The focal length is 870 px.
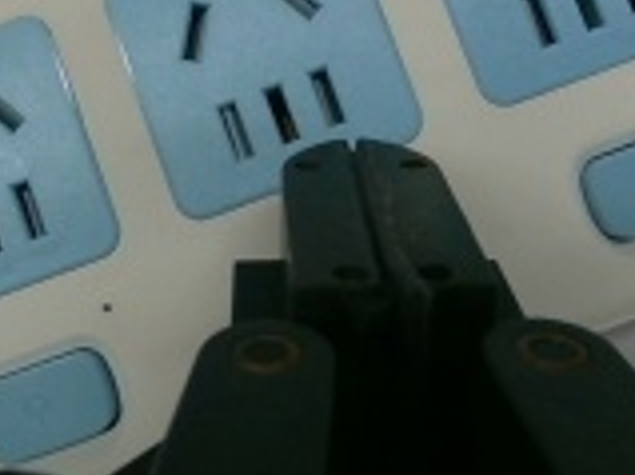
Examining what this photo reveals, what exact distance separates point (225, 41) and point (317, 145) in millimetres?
18

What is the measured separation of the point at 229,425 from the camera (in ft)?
0.208

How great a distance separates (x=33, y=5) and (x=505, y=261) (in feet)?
0.232

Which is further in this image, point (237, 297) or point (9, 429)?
point (9, 429)

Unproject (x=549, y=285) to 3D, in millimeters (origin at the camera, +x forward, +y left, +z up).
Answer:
(113, -29, -6)

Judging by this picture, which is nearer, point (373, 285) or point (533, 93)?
point (373, 285)

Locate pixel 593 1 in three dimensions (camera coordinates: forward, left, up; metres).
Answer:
(0.111, -0.036, 0.031)

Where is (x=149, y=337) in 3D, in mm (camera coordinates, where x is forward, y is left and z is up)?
(114, 22, -13)

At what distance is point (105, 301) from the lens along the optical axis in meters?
0.114

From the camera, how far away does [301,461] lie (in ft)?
0.198

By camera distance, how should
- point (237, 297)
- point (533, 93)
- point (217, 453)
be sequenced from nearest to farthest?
point (217, 453) < point (237, 297) < point (533, 93)

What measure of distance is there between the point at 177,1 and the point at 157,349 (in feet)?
0.150

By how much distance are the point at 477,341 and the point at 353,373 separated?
0.036 ft

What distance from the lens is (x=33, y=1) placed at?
0.369ft

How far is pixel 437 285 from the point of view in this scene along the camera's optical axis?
2.94 inches

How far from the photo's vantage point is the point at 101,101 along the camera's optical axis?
112mm

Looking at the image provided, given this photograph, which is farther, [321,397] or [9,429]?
[9,429]

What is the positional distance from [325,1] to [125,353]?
5.3cm

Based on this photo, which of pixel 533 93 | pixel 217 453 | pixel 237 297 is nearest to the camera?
pixel 217 453

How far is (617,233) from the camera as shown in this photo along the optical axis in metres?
0.112

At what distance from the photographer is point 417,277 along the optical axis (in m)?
0.076

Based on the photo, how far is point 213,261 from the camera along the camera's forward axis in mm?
113
